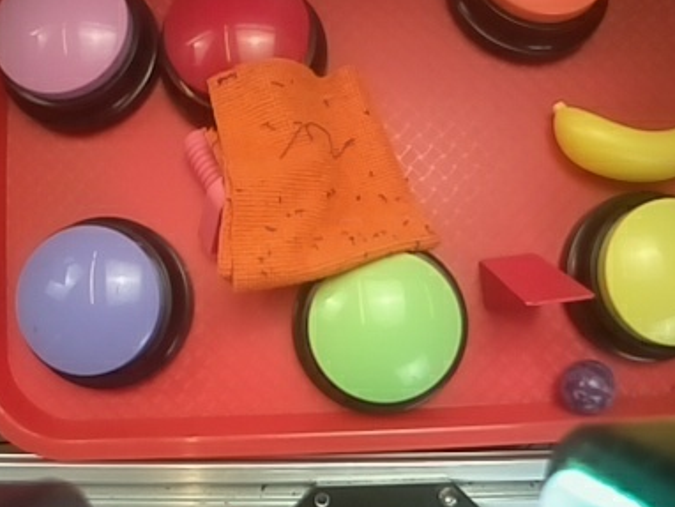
Pixel column 518, row 90 vs pixel column 327, row 373: how much deeper into the scene is the first? Answer: 2.1 inches
What's the distance to the tray seen at column 377, row 412 from the camera position? Answer: 10.7 inches
I want to know how far pixel column 566, row 16 is from the camera. Answer: 11.7 inches
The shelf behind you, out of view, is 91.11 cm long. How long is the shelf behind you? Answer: The shelf behind me is 91.11 cm long.
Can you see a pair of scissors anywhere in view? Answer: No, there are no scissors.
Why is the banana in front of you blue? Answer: It isn't blue; the banana is yellow.
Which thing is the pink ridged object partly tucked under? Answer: The pink ridged object is partly tucked under the orange cloth.
Estimate how far from the lens the orange cloth seen at column 317, row 172 is. Answer: 10.4 inches
